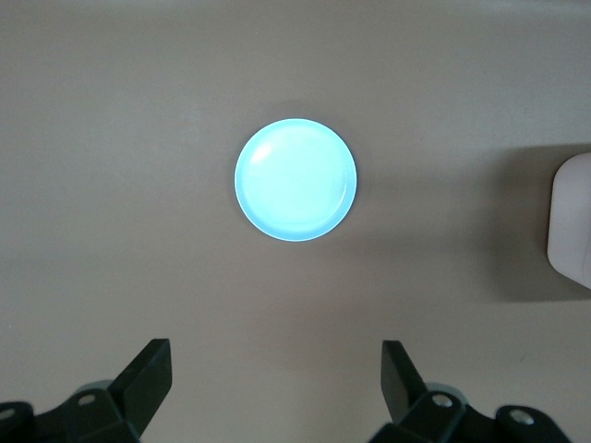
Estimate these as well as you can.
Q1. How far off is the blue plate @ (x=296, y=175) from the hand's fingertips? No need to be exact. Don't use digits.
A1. forty-two centimetres

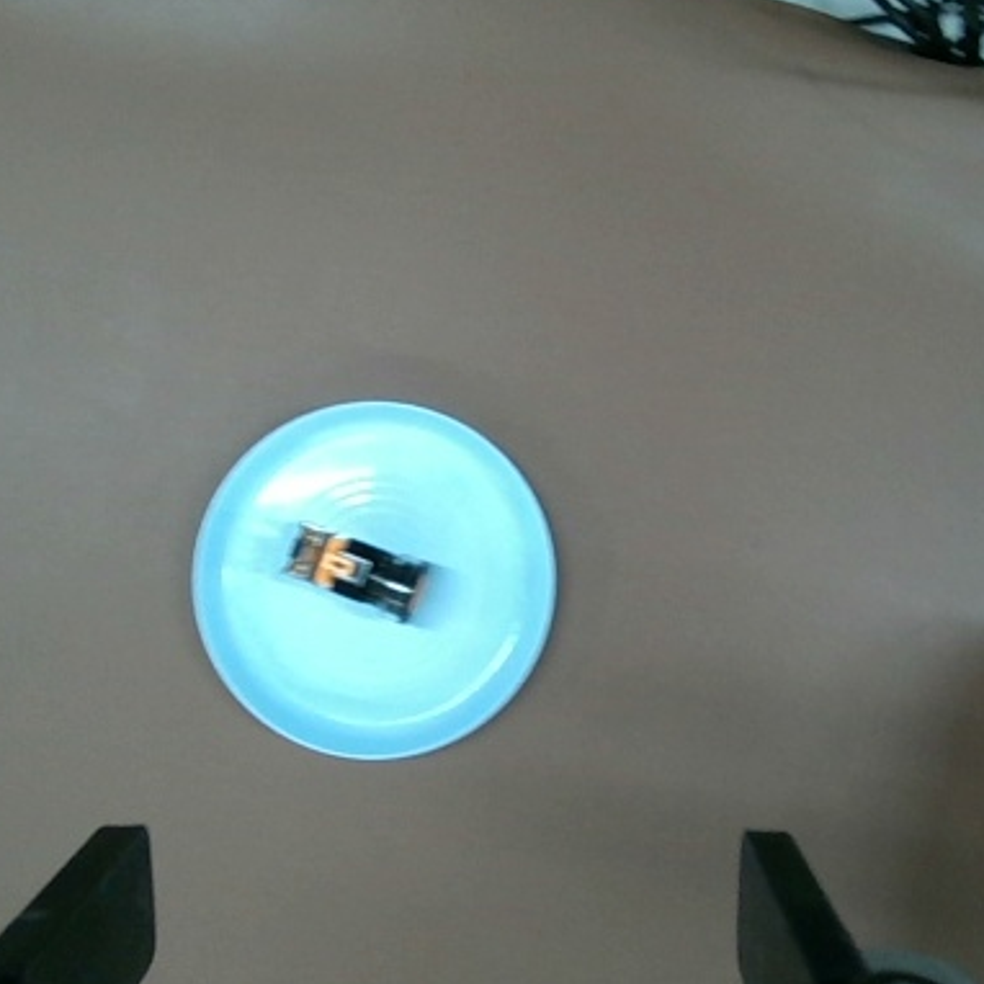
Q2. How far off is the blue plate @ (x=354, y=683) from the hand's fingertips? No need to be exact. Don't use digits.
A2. thirty-seven centimetres

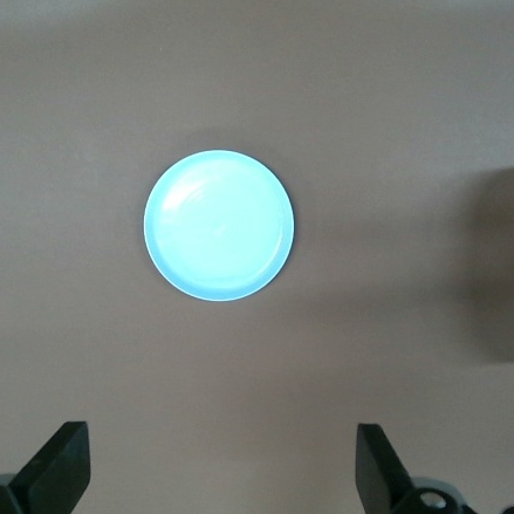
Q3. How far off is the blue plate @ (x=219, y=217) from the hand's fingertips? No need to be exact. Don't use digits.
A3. forty-three centimetres

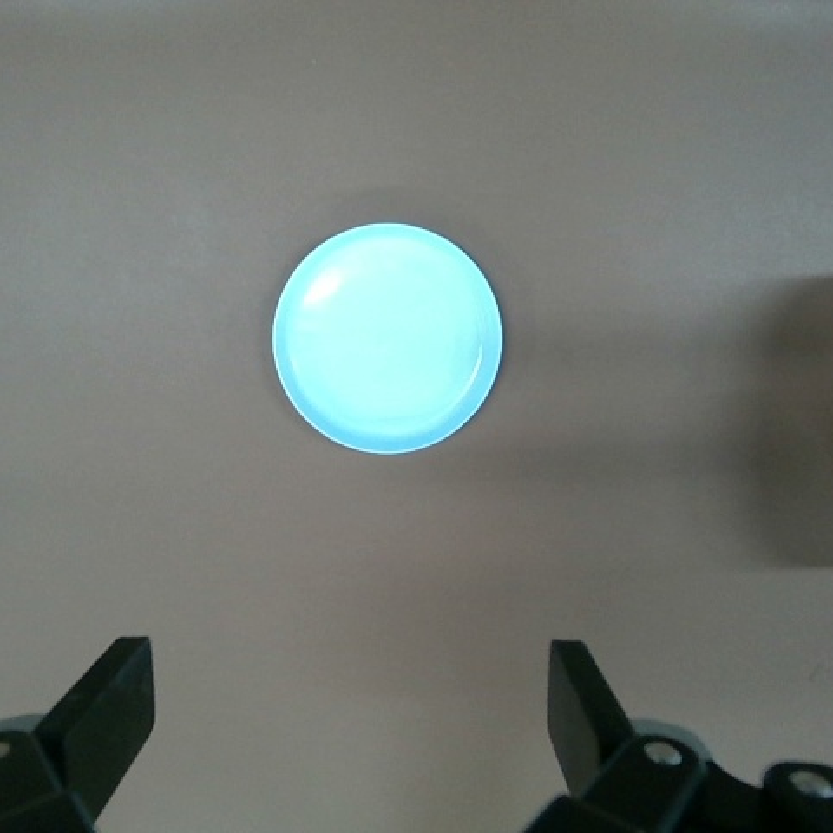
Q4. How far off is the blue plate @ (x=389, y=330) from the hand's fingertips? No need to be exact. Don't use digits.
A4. forty-two centimetres

